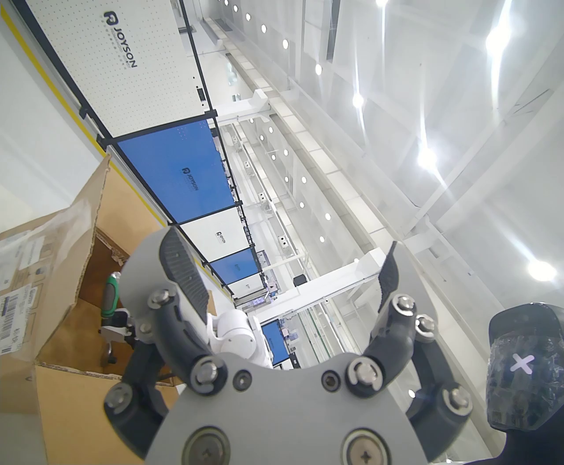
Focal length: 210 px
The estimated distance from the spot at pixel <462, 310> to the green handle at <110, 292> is 5.99 metres.
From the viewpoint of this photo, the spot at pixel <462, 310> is 4.40 metres away.
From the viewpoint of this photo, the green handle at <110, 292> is 0.37 metres away.
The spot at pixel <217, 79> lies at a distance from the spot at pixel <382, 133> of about 6.53 metres.
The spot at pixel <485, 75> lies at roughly 2.83 metres from the camera.
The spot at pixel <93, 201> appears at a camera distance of 0.21 metres.
